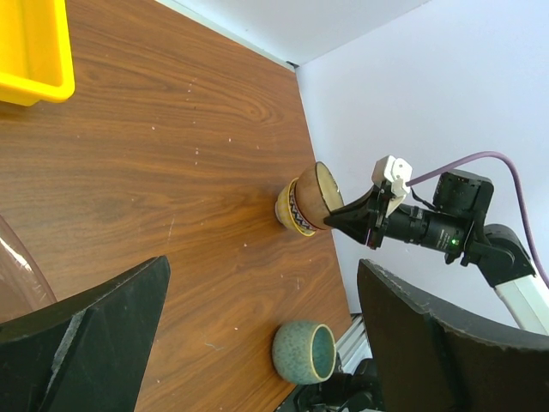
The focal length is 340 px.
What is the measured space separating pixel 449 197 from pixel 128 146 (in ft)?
1.439

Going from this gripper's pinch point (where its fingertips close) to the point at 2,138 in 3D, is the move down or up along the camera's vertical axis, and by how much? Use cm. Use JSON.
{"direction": "up", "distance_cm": 9.2}

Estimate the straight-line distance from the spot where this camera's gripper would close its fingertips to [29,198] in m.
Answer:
0.304

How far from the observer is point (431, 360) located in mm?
79

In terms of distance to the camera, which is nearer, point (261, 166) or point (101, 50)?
point (101, 50)

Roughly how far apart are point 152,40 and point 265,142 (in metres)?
0.290

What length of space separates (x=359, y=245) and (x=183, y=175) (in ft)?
1.898

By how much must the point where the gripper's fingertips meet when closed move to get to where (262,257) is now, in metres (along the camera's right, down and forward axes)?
(-0.025, 0.067, 0.477)

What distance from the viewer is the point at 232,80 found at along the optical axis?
26.11 inches

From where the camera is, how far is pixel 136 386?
0.114 metres

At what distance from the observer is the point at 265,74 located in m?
0.777

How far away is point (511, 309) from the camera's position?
456 millimetres

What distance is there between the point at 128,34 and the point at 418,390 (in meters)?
0.546

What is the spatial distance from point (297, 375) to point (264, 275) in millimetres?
178

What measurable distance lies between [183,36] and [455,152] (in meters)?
0.644

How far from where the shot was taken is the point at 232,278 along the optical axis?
1.800 ft

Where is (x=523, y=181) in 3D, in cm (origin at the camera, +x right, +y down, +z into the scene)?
(53.4, -6.0, 72.4)

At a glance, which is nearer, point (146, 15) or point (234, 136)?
point (146, 15)

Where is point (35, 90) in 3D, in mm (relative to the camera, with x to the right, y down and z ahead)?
(-219, -106, 296)

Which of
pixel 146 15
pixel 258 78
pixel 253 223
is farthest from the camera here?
pixel 258 78

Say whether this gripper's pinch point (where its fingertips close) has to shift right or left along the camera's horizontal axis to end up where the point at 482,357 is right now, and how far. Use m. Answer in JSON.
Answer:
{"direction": "right", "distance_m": 0.045}

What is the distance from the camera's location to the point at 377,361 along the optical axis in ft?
0.387

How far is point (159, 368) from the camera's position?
16.03 inches

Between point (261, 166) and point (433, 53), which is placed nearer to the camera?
point (261, 166)

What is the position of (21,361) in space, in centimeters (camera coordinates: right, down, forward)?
(-4.8, 2.9, 6.2)

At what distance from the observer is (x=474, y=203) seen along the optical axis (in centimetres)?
45.1

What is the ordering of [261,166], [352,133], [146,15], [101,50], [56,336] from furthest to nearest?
[352,133]
[261,166]
[146,15]
[101,50]
[56,336]
